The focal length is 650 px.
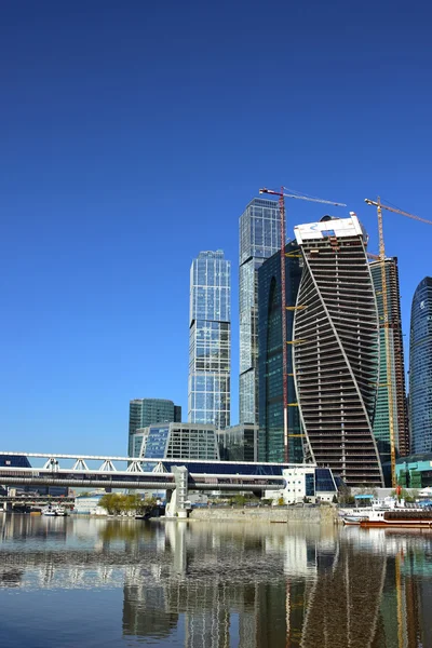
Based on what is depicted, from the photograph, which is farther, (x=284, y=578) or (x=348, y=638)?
(x=284, y=578)

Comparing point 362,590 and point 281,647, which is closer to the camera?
point 281,647

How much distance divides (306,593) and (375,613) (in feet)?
34.1

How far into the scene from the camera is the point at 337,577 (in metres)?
69.1

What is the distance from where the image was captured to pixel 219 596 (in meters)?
57.7

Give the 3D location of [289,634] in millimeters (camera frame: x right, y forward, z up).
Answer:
(4939, 43719, -20731)

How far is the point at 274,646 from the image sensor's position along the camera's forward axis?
134 feet

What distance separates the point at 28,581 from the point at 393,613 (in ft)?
122

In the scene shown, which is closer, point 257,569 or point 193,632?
point 193,632

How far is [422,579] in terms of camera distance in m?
66.8

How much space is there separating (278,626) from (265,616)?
349 cm

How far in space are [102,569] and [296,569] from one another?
23128mm

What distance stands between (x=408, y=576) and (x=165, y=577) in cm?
2583

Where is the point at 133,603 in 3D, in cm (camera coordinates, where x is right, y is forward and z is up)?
(-692, 5481, -2337)

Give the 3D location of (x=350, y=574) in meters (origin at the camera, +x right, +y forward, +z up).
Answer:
(14.75, 71.81, -27.42)

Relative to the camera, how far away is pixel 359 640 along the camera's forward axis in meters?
41.8

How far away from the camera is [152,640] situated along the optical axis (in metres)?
42.7

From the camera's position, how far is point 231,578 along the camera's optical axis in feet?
228

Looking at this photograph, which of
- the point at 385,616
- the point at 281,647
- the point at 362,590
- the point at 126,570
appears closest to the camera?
the point at 281,647

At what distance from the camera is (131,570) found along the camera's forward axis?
76875 millimetres

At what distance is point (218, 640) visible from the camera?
4256 centimetres

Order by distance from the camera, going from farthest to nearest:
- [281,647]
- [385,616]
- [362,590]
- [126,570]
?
[126,570] → [362,590] → [385,616] → [281,647]

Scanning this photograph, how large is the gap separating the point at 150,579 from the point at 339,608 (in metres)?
24.3
